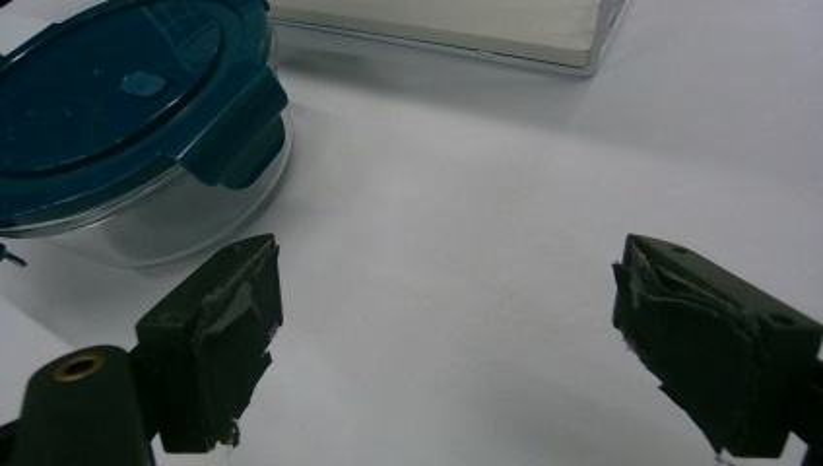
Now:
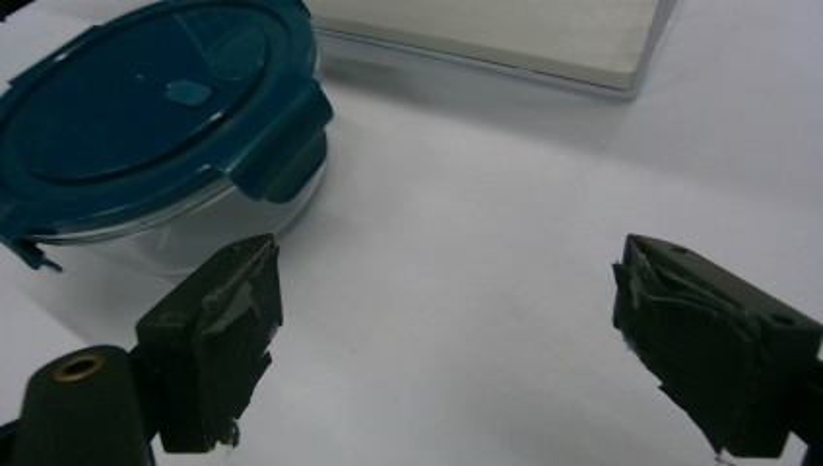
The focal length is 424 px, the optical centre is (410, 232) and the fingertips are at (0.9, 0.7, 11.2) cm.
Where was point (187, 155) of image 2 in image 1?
[142, 143]
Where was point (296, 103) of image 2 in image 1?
[246, 90]
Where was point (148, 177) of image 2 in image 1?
[103, 166]
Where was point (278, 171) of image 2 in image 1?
[232, 157]
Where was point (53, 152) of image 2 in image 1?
[6, 145]
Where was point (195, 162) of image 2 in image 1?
[149, 150]
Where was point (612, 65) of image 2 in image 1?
[569, 43]
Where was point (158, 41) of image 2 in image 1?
[112, 35]
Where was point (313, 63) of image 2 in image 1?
[267, 50]
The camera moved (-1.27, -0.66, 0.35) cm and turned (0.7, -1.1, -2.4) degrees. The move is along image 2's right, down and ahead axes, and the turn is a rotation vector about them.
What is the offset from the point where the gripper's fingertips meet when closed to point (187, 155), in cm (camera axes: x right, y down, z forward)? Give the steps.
In image 1: (142, 143)
Lens distortion: small
With the camera's turn undone = (142, 143) rotated by (-0.7, 1.1, 2.4) degrees = (158, 139)
Shift in x = 158 - 187 = -29 px
Pixels from centre = 158 - 410 = -252 px
Depth = (focal length * move right - pixels from centre * move ahead) / shift = (424 * (-1.27) - (-252) * 0.35) / (-29) = (-538.48 - (-88.2)) / (-29) = -450.28 / (-29) = 15.5 cm
Right of the camera = (x - centre x) * depth / focal length = (187 - 410) * 15.5 / 424 = -8.2 cm
Down from the camera = (y - centre y) * depth / focal length = (155 - 232) * 15.5 / 424 = -2.8 cm
From the fingertips = (right, down, depth) - fingertips = (-8.2, -2.8, 15.5) - (0.9, 0.7, 11.2) = (-9.1, -3.5, 4.3) cm
If I closed now, would that point be between the fingertips? no
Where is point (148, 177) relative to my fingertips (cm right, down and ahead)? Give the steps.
In image 1: (103, 166)
Lens distortion: small
With the camera's turn undone = (103, 166) rotated by (-0.7, 1.1, 2.4) degrees = (119, 160)
Shift in x = 119 - 148 = -29 px
Pixels from centre = 119 - 410 = -291 px
Depth = (focal length * move right - pixels from centre * move ahead) / shift = (424 * (-1.27) - (-291) * 0.35) / (-29) = (-538.48 - (-101.85)) / (-29) = -436.63 / (-29) = 15.1 cm
Right of the camera = (x - centre x) * depth / focal length = (148 - 410) * 15.1 / 424 = -9.3 cm
Down from the camera = (y - centre y) * depth / focal length = (177 - 232) * 15.1 / 424 = -2.0 cm
From the fingertips = (right, down, depth) - fingertips = (-9.3, -2.0, 15.1) - (0.9, 0.7, 11.2) = (-10.2, -2.7, 3.9) cm
If I closed now, would that point be between the fingertips? no
